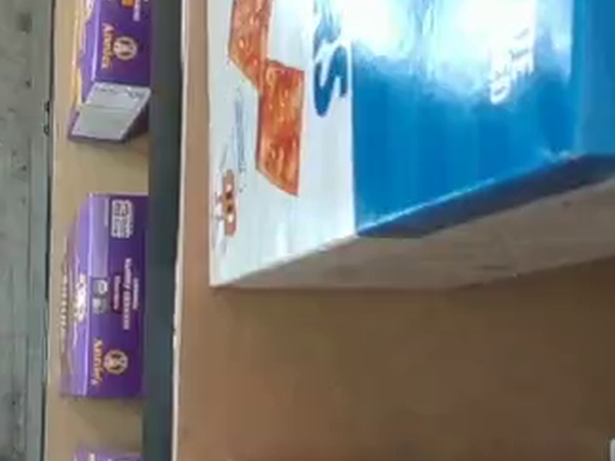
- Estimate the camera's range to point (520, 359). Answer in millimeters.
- Approximately 353 millimeters.
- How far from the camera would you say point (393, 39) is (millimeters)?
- I'd say 189 millimeters.
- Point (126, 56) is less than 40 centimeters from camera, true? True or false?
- False
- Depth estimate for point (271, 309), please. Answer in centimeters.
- 33.4 centimeters from the camera.
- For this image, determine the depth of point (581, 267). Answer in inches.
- 14.3 inches or so.
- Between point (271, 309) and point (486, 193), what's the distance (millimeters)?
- Around 185 millimeters.
